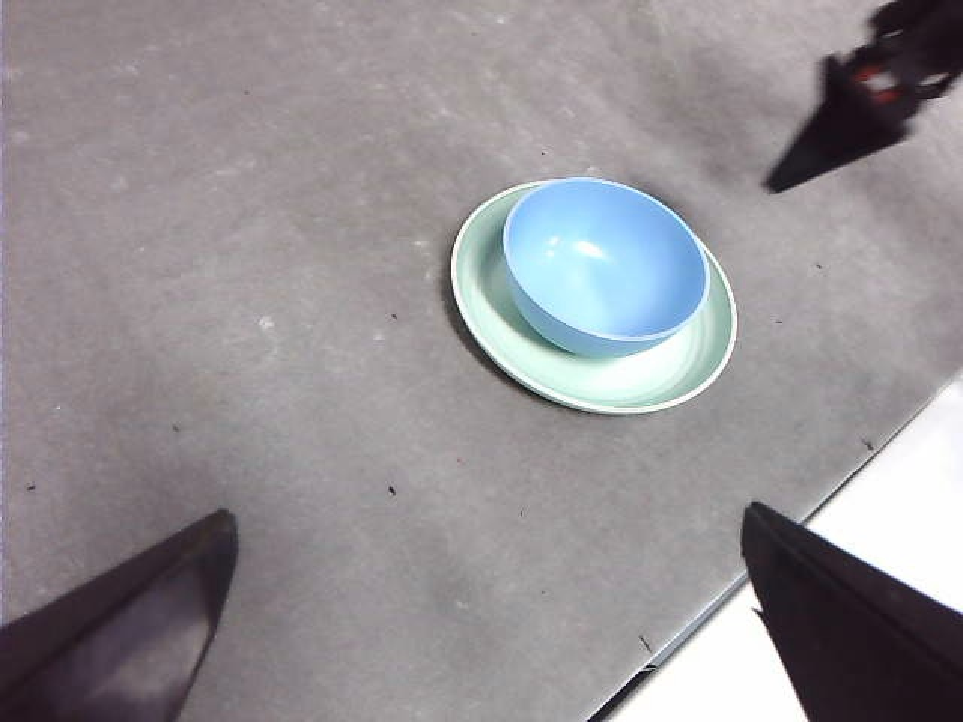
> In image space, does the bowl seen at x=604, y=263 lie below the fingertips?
No.
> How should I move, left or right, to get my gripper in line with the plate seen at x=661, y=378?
Going by the photo, right.
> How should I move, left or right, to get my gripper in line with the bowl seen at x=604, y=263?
Going by the photo, right.
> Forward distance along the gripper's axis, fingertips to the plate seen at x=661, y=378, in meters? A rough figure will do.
Close to 0.32 meters.
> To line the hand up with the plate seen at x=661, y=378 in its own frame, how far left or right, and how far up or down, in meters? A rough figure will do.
It's 0.11 meters right and 0.10 meters down in the gripper's frame.
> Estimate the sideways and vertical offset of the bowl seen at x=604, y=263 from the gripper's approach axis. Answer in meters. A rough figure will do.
To line the gripper up with the bowl seen at x=604, y=263 in its own frame, it should move 0.08 meters right and 0.04 meters down.
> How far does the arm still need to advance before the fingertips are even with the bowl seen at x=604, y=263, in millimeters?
Around 385 millimeters to go.
